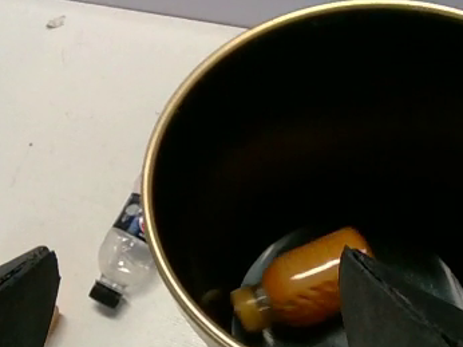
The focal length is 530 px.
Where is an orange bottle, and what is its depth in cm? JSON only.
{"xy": [295, 294], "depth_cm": 41.8}
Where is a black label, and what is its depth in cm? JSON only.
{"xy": [129, 223], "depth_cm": 51.7}
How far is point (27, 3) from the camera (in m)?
0.826
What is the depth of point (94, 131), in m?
0.659
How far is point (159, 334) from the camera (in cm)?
50.8
